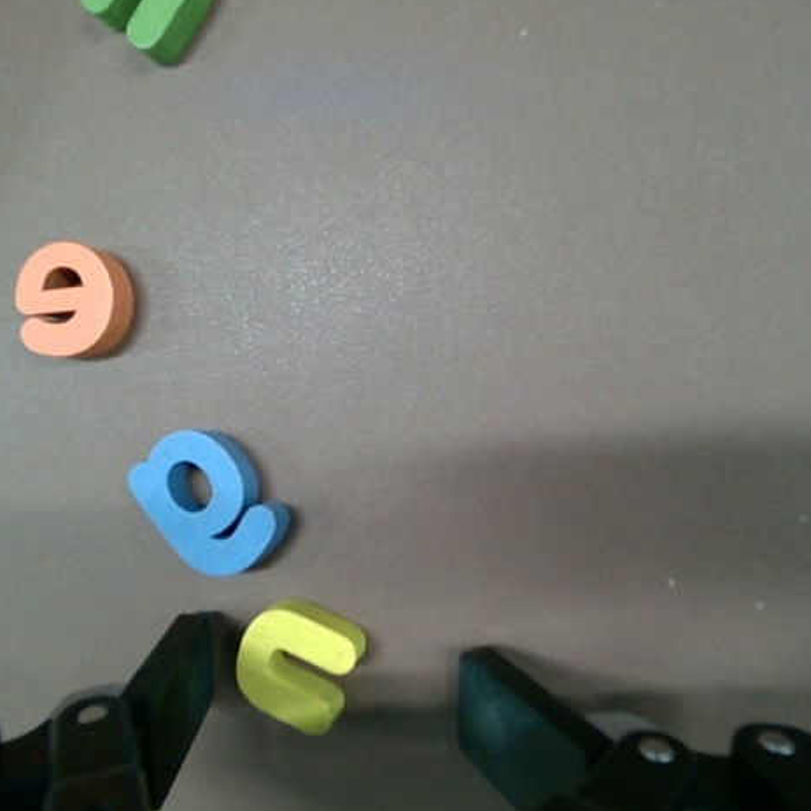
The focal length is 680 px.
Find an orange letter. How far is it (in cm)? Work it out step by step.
Position in the image: (74, 300)
Edges: (14, 300), (135, 300)
Size in pixels = 135 - 14 = 121 px
Actual size ≈ 2.8 cm
Depth = focal length * actual size / size in pixels = 680 * 2.8 / 121 = 15.7 cm
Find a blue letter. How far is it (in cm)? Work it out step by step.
Position in the image: (205, 501)
Edges: (163, 440), (256, 565)
Size in pixels = sqrt((256 - 163)^2 + (565 - 440)^2) = 156 px
Actual size ≈ 3.4 cm
Depth = focal length * actual size / size in pixels = 680 * 3.4 / 156 = 14.8 cm
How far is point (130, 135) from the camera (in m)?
0.155
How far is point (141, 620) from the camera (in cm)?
15.8
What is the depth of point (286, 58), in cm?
14.7
